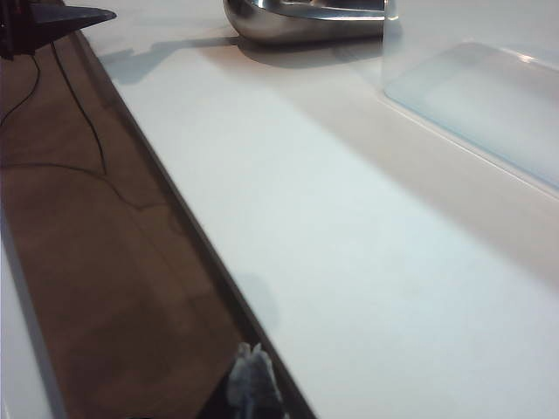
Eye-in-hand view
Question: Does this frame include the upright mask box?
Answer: no

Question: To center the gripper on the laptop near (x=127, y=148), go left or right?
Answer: no laptop in view

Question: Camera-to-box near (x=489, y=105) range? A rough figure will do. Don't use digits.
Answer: twenty-nine centimetres

